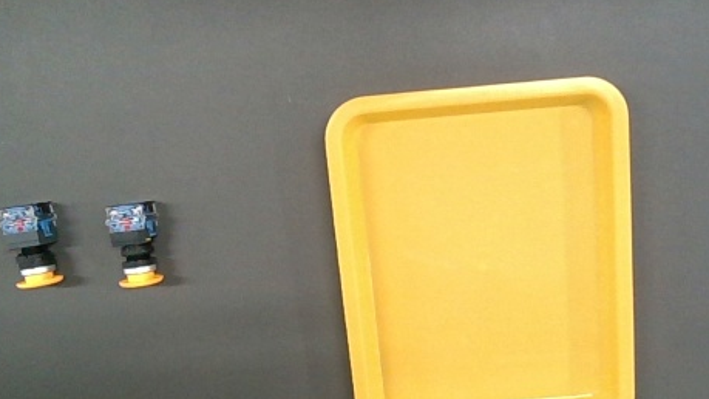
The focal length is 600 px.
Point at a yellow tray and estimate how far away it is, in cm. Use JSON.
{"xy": [481, 198], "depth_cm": 56.0}
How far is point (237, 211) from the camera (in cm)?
57.2
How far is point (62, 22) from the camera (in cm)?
54.4
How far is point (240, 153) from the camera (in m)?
0.562
